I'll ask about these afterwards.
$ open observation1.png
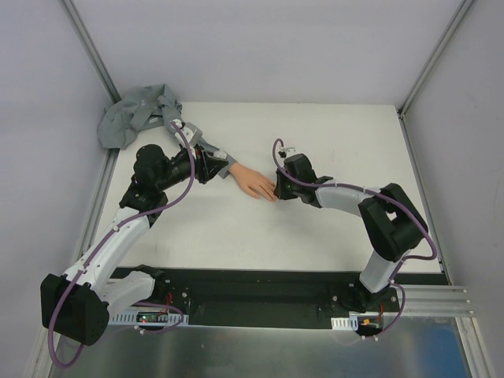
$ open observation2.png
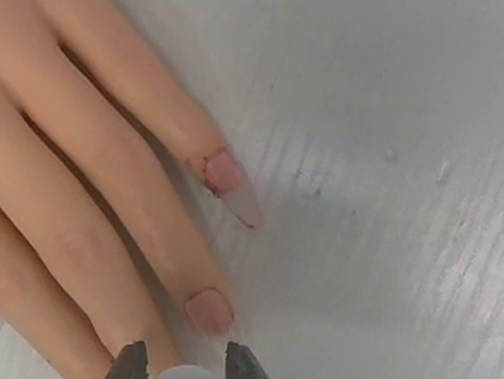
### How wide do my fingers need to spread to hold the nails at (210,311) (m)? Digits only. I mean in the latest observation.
0.010

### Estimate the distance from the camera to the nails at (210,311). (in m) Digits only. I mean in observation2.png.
0.158

